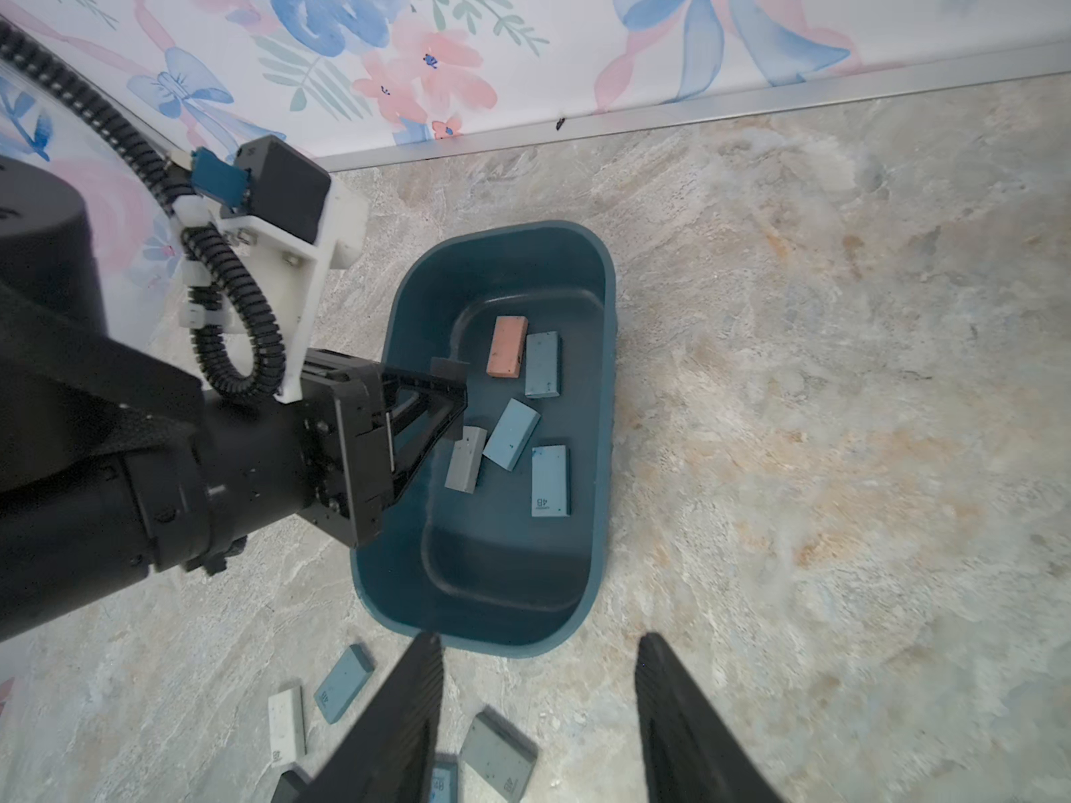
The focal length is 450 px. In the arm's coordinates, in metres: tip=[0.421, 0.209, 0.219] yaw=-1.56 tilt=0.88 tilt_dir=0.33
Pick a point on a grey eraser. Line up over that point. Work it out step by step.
Grey eraser: pixel (466, 459)
Spot straight below the gripper: (663, 610)
Offset right in the picture: about -0.130 m
Offset up in the picture: about 0.092 m
Picture right, in the arm's axes = (cos(yaw), sin(yaw)) = (cos(-1.56), sin(-1.56)) = (0.011, -1.000)
Picture up, in the arm's axes = (-sin(yaw), cos(yaw)) = (1.000, 0.011)
Move = offset right * picture right + offset up * picture up = -0.130 * (0.011, -1.000) + 0.092 * (1.000, 0.011) = (0.091, 0.131) m
Target = tip + move = (0.421, 0.209) + (0.091, 0.131) = (0.512, 0.340) m
Distance to move = sqrt(0.091^2 + 0.131^2) = 0.160 m
Lined up already (within 0.02 m)? 0.160 >= 0.02, so no
